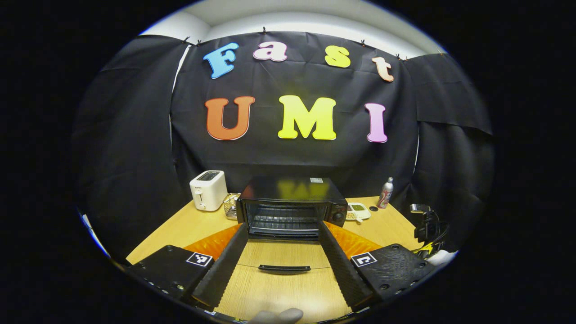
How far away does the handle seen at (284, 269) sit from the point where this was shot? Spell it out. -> eleven inches
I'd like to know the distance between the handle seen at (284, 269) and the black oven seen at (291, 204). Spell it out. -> eight inches
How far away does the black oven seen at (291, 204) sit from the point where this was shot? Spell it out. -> fifteen inches
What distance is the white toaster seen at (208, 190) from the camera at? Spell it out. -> twenty inches
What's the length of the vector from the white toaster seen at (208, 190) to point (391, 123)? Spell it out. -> forty-four inches
